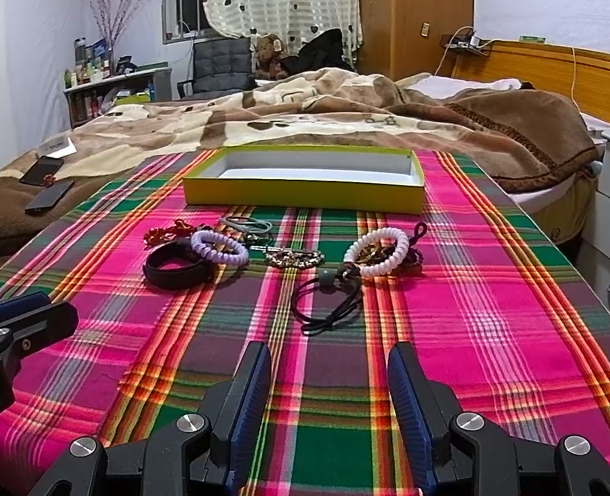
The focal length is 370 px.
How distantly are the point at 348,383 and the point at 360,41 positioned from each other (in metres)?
2.864

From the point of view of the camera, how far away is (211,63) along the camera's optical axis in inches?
96.79

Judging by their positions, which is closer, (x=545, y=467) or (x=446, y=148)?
(x=545, y=467)

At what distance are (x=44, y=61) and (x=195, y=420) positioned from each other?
2.699 metres

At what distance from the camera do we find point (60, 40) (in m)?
1.885

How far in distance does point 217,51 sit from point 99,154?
6.584 ft

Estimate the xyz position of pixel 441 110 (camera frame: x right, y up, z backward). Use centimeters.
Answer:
(45.1, 46.5, -111.6)

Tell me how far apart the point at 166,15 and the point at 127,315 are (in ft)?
9.806

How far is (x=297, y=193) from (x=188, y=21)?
2.802 m

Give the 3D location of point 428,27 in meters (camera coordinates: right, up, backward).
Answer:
(0.727, 1.353, -1.862)

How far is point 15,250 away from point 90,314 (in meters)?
0.550

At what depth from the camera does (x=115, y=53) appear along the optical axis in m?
2.344

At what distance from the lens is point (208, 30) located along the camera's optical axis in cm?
244.0

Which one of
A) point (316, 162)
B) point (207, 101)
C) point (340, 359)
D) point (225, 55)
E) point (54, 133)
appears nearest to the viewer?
point (340, 359)

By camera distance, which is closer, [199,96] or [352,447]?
[352,447]

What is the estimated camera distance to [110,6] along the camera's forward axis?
85.35 inches

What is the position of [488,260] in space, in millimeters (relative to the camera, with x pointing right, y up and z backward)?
(165, -10, -304)

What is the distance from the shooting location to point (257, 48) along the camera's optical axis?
244.8cm

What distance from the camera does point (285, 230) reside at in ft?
1.188

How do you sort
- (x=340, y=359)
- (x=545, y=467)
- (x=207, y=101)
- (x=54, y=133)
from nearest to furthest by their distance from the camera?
1. (x=545, y=467)
2. (x=340, y=359)
3. (x=207, y=101)
4. (x=54, y=133)

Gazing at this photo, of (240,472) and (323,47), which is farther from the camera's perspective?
(323,47)

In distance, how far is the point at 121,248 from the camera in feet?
1.119

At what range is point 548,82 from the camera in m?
1.231
